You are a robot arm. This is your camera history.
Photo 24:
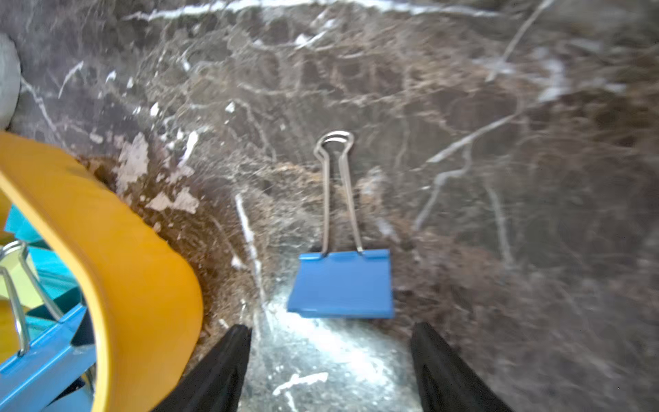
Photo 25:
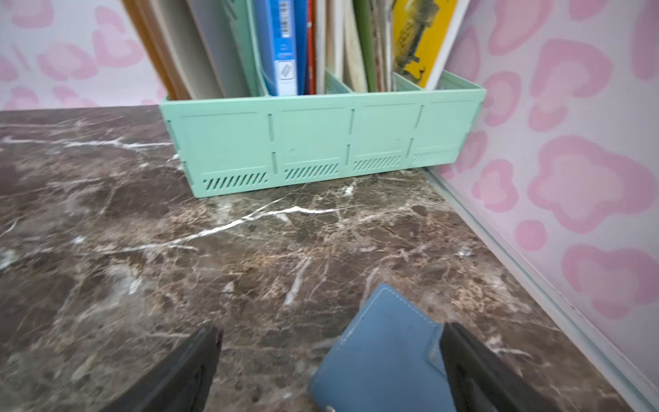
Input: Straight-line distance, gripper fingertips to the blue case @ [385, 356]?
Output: 51 mm
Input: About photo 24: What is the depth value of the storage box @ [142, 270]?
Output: 122 mm
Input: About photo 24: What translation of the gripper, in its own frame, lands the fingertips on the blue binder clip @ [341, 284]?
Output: 7 mm right, 4 mm up, 25 mm forward
